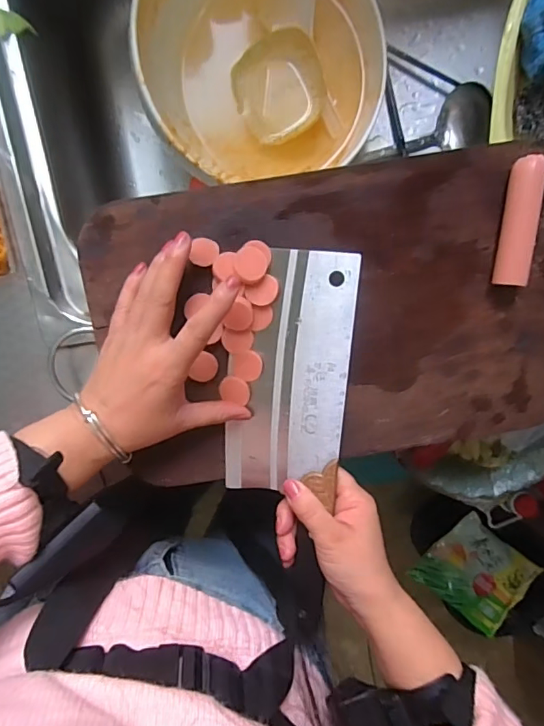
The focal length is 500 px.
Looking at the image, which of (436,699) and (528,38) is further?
(528,38)

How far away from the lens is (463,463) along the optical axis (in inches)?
20.67

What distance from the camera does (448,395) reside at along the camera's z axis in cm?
39.5

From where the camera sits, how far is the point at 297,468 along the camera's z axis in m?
0.375

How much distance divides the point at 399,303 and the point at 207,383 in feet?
0.515

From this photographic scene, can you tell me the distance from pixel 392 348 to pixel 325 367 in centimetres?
5.9

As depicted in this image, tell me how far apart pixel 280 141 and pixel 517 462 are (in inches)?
16.46

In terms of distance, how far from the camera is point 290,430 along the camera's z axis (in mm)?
374

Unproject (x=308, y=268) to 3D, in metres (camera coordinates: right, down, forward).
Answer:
(0.026, -0.066, 0.359)

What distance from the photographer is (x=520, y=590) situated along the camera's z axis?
3.217 ft

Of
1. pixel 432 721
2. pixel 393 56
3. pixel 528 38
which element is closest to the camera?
pixel 432 721

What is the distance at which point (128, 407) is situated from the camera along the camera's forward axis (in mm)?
325

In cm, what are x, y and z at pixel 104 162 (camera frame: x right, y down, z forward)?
(-18.2, -21.6, 54.6)

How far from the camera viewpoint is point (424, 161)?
14.44 inches

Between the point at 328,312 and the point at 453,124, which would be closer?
the point at 328,312

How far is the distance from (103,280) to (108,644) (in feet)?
0.800

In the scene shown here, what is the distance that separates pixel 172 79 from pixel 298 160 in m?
0.149

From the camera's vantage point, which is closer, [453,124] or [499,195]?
[499,195]

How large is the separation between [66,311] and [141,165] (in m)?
0.251

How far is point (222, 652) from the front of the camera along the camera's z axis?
30.5 centimetres

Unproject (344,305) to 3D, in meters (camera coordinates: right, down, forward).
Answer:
(0.052, -0.040, 0.358)

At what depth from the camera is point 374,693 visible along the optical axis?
0.328m

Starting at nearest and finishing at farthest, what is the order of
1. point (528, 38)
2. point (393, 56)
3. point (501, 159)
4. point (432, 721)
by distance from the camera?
1. point (432, 721)
2. point (501, 159)
3. point (528, 38)
4. point (393, 56)
